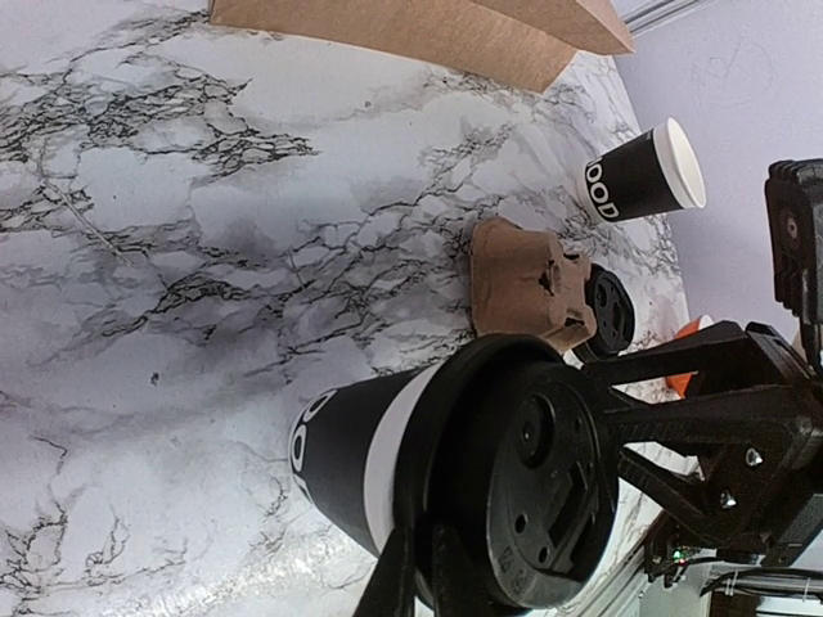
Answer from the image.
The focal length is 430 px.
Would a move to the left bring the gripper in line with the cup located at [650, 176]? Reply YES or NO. NO.
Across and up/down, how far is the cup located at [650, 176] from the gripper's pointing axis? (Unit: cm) Right by 20 cm, up by 6 cm.
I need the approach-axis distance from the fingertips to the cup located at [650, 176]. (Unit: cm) 29 cm.
